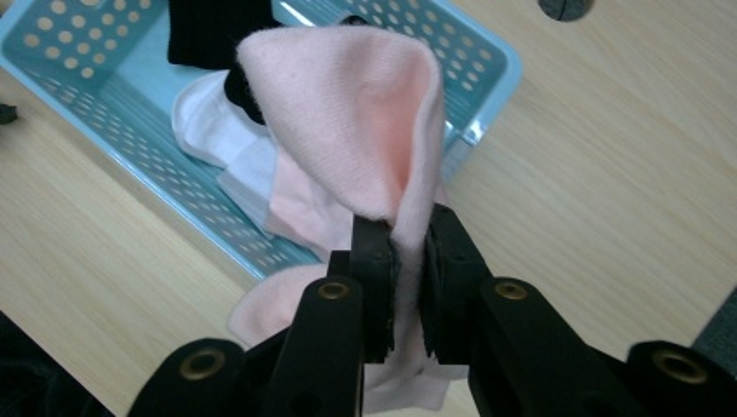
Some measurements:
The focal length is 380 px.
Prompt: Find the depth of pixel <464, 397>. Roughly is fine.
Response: ~297 mm

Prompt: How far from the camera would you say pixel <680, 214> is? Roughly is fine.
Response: ~303 mm

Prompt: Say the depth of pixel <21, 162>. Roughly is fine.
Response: ~329 mm

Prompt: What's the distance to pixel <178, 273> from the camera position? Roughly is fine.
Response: ~316 mm

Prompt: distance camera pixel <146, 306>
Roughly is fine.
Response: ~315 mm

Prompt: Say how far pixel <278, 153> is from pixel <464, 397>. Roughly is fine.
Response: ~243 mm

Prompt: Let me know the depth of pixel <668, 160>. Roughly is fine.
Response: ~307 mm

